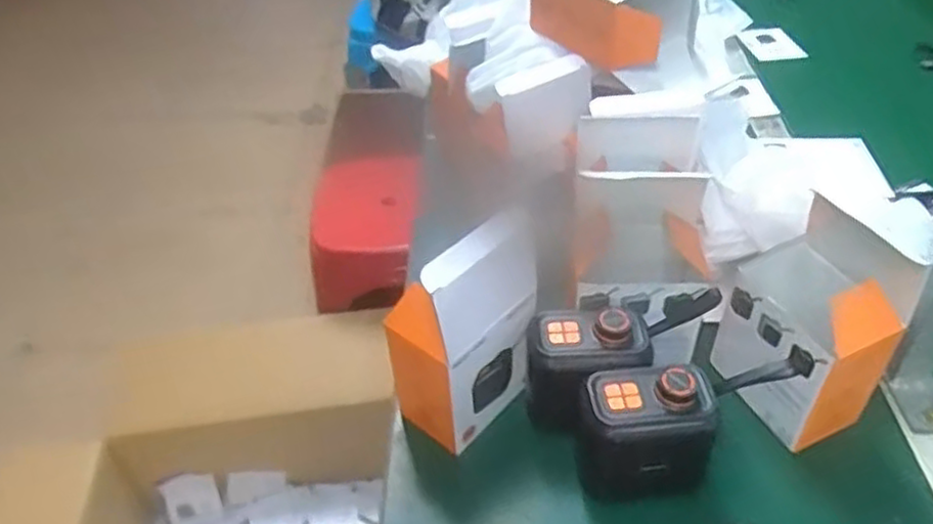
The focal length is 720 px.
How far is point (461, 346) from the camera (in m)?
0.498
